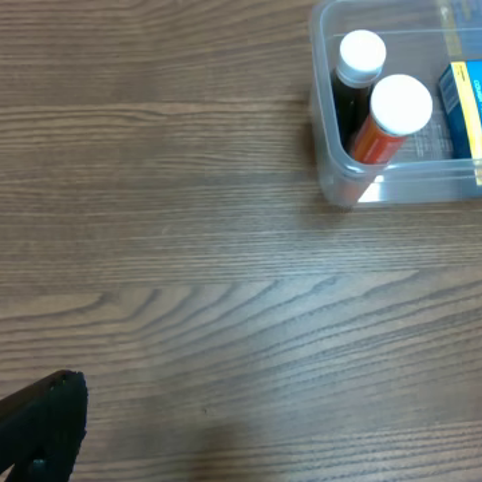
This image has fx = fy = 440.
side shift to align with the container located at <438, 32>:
right 11 cm
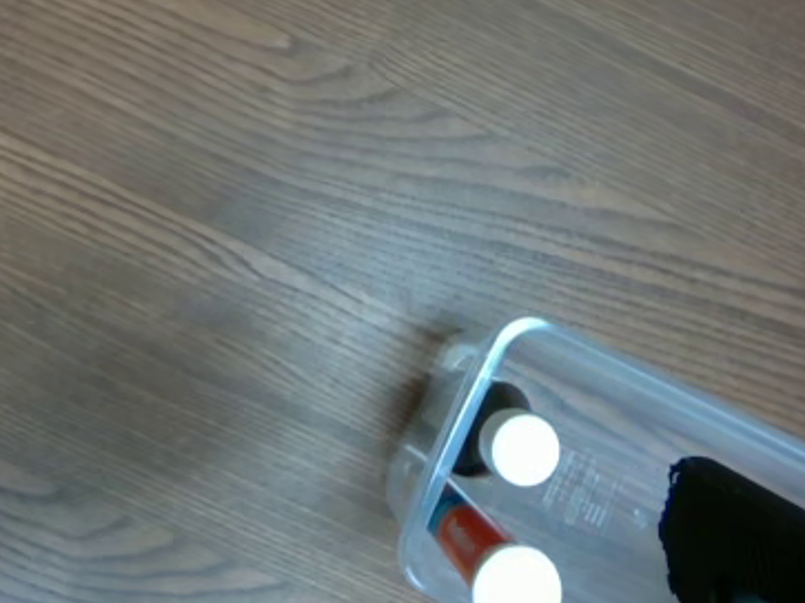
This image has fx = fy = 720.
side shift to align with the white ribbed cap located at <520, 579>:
right 8 cm
